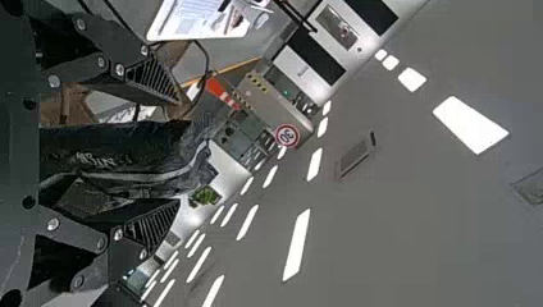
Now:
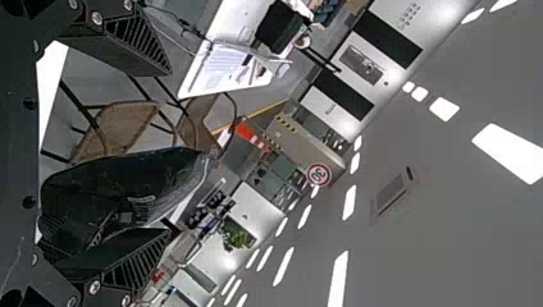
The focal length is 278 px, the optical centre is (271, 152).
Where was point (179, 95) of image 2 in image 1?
[149, 37]
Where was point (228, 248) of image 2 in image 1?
[193, 204]
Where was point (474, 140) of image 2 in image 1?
[435, 111]
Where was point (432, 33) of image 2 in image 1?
[408, 2]
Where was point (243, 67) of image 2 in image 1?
[219, 13]
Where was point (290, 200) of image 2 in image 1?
[256, 160]
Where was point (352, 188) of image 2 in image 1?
[318, 151]
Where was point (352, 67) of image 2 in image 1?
[328, 28]
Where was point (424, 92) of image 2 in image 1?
[395, 61]
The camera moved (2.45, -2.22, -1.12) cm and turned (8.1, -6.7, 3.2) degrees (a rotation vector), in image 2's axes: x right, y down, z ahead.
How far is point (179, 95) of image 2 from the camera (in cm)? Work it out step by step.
In image 1: (149, 37)
Lens distortion: small
Corrected for the turn = (149, 37) rotated by (-8.1, 6.7, -3.2) degrees = (186, 90)
Shift in x = 186 - 179 = 7 px, too small to triangulate
Depth: about 112.1 cm
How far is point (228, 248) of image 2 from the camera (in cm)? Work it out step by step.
In image 1: (193, 204)
Lens distortion: small
Corrected for the turn = (193, 204) rotated by (-8.1, 6.7, -3.2) degrees = (229, 248)
Shift in x = 229 - 228 = 1 px, too small to triangulate
Depth: about 956.1 cm
